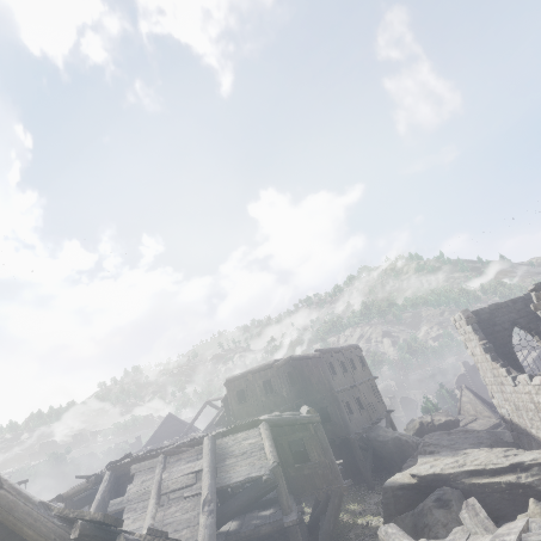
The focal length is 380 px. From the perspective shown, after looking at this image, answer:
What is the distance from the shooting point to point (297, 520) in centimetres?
1374

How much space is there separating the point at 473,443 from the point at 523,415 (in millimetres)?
3163

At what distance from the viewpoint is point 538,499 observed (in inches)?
623

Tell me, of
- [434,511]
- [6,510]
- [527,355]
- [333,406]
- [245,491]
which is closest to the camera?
[6,510]

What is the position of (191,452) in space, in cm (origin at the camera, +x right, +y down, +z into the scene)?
(-351, 770, 1665)

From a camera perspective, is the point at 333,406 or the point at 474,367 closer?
the point at 333,406

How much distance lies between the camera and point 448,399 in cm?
6490

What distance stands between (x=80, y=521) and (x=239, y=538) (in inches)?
408

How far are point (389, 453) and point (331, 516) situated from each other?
11622 mm

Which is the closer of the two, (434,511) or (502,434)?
(434,511)

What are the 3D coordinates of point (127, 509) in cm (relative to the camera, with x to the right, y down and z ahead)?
(-542, 879, 1434)

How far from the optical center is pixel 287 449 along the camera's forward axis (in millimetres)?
17045

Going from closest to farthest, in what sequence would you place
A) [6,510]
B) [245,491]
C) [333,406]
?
[6,510] → [245,491] → [333,406]

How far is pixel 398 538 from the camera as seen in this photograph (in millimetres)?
6975

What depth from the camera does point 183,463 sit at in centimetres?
1603

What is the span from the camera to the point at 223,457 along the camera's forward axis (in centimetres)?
1577

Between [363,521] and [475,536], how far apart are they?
14.3 m

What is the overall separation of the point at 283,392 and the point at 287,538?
10562 millimetres

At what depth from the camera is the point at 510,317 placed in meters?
24.8

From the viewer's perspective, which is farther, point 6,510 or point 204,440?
point 204,440

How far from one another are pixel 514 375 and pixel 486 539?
15.3m

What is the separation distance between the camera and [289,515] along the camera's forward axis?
560 inches

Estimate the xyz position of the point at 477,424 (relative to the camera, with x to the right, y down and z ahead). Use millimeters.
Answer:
(20154, 15184, 41743)
